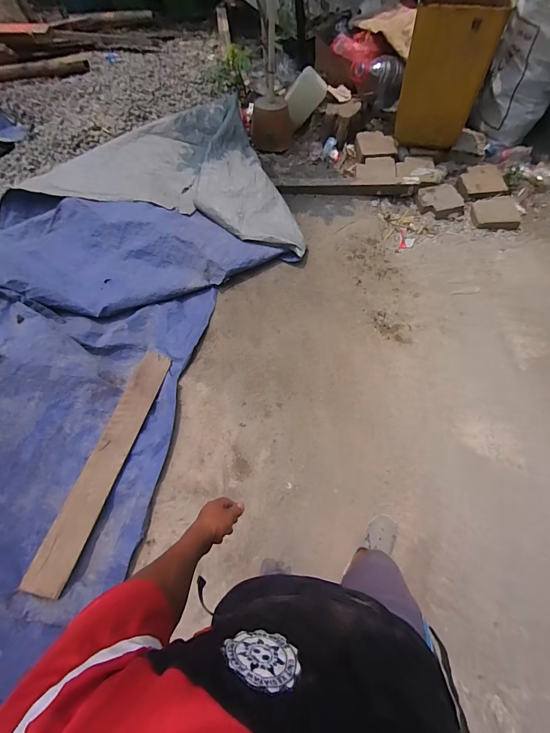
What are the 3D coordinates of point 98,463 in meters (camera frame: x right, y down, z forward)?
(-0.665, 0.365, 1.342)

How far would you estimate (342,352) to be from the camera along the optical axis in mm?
1581

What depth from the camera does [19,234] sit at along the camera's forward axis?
6.466 feet

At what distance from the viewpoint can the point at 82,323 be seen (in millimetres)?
1605

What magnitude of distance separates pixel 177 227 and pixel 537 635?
2.14m

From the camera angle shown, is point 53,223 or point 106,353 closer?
point 106,353

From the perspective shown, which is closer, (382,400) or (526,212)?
(382,400)

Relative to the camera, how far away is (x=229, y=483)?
1.39 m

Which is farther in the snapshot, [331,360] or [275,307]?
[275,307]

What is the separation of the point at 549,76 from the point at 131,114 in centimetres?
231.1

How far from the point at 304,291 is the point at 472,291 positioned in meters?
0.77

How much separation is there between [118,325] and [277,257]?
842mm

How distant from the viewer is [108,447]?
4.526 ft

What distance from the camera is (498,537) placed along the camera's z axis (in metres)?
1.24

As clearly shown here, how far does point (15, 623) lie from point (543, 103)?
10.784ft

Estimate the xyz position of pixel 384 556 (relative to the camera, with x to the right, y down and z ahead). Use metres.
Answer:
(0.252, 0.438, 0.822)

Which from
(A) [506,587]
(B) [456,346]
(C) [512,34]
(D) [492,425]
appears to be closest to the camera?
(A) [506,587]

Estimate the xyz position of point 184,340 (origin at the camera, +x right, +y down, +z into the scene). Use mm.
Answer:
(-425, -122, 1679)

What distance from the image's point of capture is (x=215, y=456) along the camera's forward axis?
1.44 m

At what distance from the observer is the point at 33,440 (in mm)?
1296

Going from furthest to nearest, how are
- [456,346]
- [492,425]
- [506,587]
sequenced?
[456,346]
[492,425]
[506,587]

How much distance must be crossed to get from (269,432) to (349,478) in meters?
0.36

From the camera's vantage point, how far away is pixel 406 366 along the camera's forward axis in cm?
152.5
